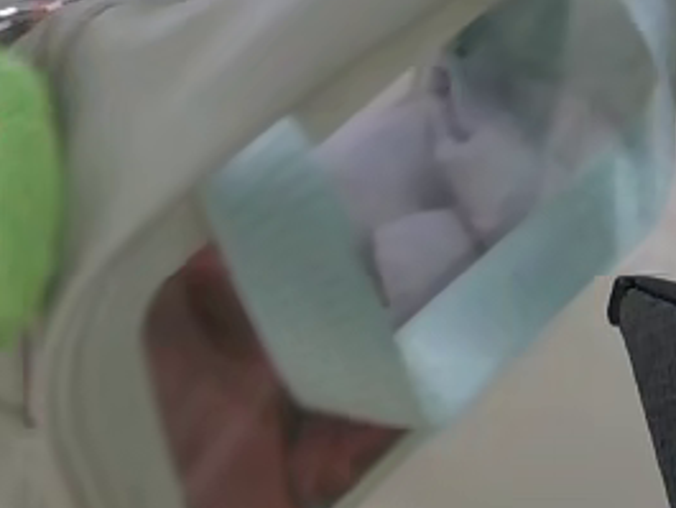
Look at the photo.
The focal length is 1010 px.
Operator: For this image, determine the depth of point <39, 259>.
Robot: Depth: 6.1 in.
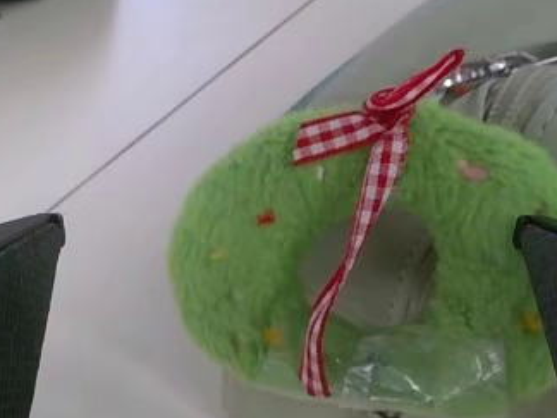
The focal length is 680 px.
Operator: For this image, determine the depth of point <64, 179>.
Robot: Depth: 12.8 in.
